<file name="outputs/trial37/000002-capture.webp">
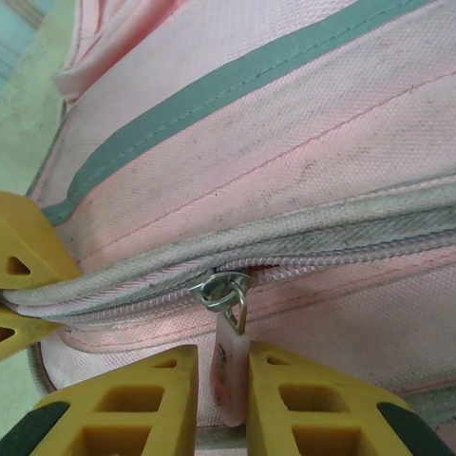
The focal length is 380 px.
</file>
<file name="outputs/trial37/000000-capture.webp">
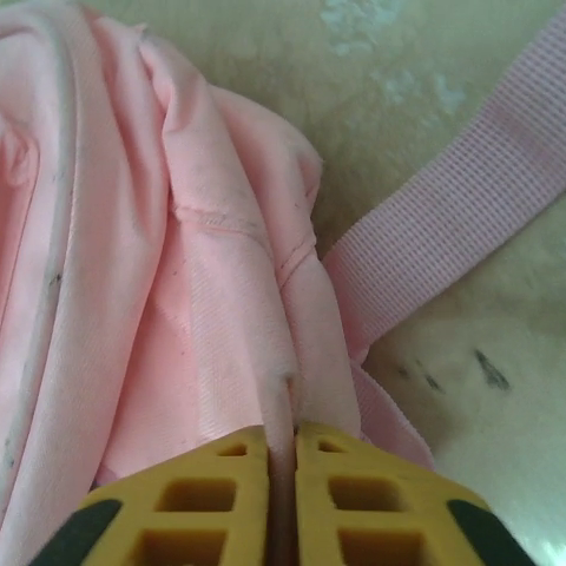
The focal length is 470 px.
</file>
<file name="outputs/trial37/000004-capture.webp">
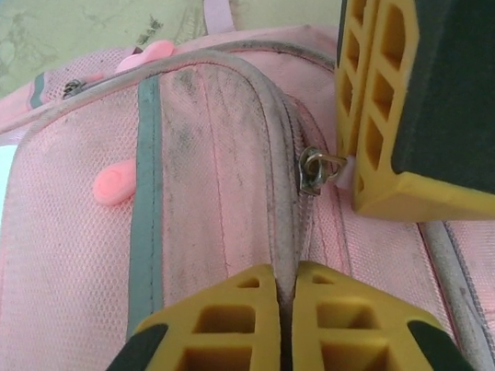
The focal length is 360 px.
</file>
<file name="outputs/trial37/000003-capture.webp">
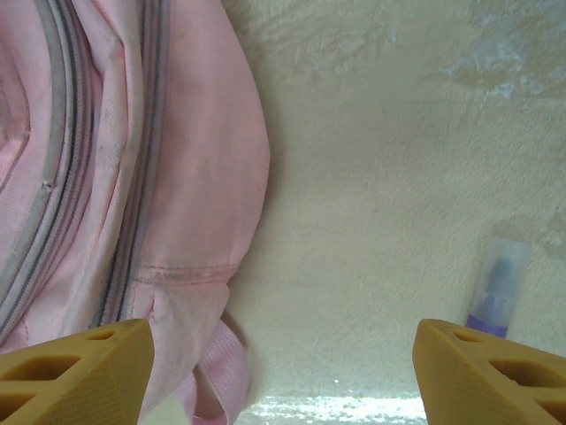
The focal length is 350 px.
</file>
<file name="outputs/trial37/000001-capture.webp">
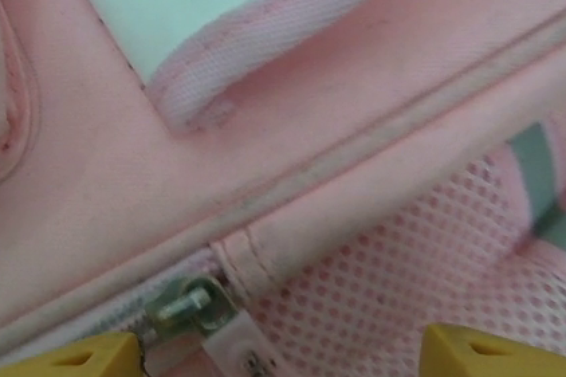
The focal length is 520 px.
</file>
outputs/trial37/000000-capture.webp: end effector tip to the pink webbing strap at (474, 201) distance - 6.8 cm
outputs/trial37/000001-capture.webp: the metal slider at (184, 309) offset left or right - 1.7 cm left
